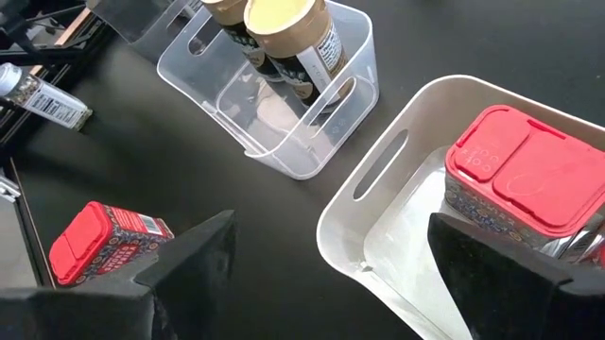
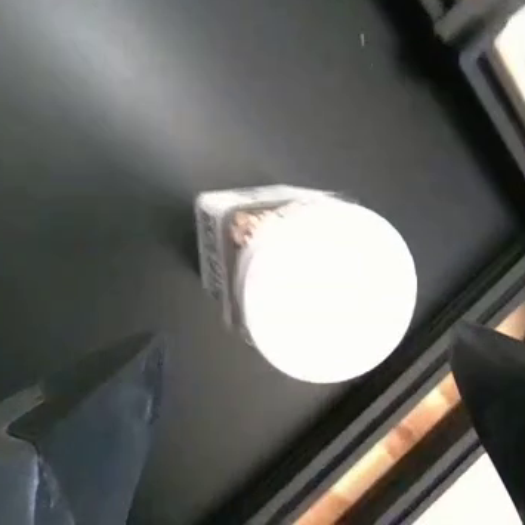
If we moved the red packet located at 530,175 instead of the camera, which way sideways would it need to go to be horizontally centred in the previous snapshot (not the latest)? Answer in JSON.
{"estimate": "left"}
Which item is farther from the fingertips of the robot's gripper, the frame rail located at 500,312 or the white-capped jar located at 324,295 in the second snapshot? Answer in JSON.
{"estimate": "frame rail"}
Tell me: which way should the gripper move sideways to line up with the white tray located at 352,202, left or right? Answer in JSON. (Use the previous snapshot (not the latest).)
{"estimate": "right"}
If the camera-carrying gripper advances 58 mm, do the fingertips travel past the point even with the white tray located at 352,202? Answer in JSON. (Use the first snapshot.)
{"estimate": false}
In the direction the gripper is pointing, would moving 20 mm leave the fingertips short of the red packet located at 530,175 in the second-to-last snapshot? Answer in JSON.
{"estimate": true}
